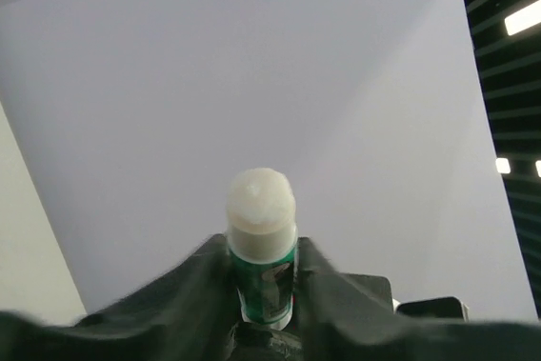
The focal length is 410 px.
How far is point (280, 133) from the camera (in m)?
0.859
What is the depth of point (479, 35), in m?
2.841
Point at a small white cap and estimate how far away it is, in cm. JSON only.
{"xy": [262, 230], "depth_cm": 9.4}
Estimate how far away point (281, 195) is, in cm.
9.4
